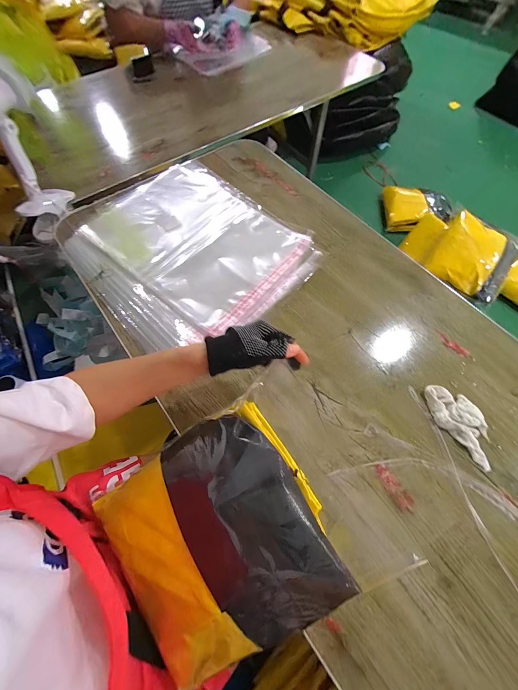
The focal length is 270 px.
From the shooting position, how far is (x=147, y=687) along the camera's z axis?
337mm

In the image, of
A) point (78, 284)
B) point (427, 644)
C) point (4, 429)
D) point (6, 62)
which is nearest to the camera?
point (4, 429)

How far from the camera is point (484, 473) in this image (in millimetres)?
419

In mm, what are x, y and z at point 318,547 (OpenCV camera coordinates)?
(62, 210, 283)

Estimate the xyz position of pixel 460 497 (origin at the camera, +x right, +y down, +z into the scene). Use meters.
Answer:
(0.300, 0.227, 0.405)

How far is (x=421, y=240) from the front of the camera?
1.093 metres

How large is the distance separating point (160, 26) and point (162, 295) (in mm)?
1081

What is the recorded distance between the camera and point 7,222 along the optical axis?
1132mm

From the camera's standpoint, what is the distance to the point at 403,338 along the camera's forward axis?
51.6 cm

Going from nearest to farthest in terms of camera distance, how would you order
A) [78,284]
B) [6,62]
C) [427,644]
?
[427,644], [6,62], [78,284]

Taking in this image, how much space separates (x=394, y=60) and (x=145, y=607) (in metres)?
2.103

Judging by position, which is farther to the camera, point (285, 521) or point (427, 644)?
point (427, 644)

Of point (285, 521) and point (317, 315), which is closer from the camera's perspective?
point (285, 521)

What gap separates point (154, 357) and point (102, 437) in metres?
0.690

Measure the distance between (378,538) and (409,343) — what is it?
12.80 inches

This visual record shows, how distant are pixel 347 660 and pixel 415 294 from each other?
1.909 ft

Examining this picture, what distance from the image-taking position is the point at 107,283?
571 millimetres

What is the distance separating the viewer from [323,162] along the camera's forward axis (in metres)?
1.466

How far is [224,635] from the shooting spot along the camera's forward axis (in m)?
0.304

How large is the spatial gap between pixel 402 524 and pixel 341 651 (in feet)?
0.552

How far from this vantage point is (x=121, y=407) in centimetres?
35.8

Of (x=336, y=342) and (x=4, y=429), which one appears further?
(x=336, y=342)

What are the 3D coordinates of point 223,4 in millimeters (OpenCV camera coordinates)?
(-137, -1308, 1047)
